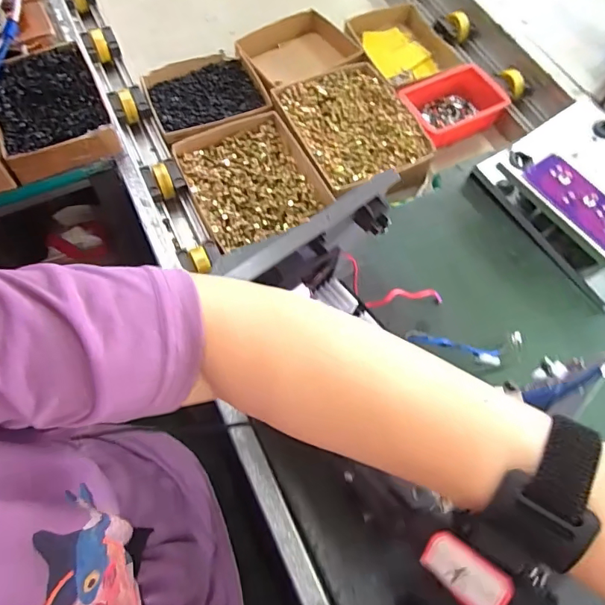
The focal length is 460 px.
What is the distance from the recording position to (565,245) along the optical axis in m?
0.56

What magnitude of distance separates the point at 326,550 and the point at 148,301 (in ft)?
1.01

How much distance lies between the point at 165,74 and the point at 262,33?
0.19m

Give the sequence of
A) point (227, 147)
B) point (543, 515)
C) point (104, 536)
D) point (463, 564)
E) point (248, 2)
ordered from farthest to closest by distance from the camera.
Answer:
point (248, 2) > point (227, 147) > point (104, 536) > point (463, 564) > point (543, 515)

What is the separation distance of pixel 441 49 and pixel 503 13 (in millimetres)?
101

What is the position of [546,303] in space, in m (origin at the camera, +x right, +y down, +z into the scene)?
(0.278, 0.001, 0.554)

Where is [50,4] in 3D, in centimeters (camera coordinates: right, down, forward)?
(-40.0, -47.0, 70.1)

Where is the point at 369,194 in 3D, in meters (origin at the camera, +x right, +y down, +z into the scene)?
(0.057, -0.095, 0.411)

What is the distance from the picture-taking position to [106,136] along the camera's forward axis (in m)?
0.55

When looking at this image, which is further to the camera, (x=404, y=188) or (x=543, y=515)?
(x=404, y=188)

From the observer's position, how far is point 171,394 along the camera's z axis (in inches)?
9.33

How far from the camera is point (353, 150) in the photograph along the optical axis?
2.239 feet

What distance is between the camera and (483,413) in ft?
0.67

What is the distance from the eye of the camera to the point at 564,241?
0.56 metres

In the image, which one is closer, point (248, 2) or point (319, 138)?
point (319, 138)

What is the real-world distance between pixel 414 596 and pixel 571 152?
49.6cm

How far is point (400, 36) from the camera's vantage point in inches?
32.88

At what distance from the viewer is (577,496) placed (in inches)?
7.46

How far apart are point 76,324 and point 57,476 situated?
115 mm

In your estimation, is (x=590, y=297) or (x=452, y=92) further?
(x=452, y=92)

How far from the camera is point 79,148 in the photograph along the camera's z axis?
0.55 meters

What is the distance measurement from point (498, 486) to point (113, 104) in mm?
701

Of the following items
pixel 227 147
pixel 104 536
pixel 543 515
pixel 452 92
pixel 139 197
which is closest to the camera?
pixel 543 515
